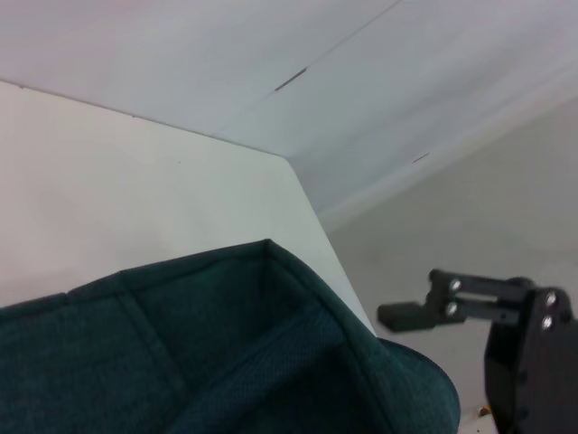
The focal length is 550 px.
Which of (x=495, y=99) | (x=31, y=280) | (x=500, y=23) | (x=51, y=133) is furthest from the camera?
(x=495, y=99)

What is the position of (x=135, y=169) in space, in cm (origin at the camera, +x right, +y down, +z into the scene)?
(-13.3, -4.6, 50.0)

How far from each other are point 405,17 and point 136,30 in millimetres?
294

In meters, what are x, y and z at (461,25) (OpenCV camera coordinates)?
(0.209, -0.228, 0.654)

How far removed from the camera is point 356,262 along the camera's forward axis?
1.485 metres

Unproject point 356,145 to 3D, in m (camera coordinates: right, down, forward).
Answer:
(0.124, -0.127, 0.933)

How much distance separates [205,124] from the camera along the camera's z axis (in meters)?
0.626

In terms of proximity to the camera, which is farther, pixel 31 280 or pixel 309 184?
pixel 309 184

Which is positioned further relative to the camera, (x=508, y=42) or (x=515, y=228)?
(x=515, y=228)

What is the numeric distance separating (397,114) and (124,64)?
0.516m

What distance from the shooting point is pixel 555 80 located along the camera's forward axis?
1.062 m

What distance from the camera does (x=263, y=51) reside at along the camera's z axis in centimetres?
52.5

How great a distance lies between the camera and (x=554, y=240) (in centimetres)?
130.3

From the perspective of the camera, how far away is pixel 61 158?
1.389ft

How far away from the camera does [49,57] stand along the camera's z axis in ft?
1.336

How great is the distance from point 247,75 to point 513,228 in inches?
39.01

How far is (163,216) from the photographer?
499 millimetres

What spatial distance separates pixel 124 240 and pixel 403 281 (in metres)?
1.104

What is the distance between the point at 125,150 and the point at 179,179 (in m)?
0.071

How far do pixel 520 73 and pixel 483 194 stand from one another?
47.9 centimetres

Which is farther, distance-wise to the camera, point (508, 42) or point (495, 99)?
point (495, 99)

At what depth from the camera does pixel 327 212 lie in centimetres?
131.8

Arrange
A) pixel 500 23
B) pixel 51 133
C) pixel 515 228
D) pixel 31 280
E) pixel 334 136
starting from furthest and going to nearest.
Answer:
1. pixel 515 228
2. pixel 334 136
3. pixel 500 23
4. pixel 51 133
5. pixel 31 280
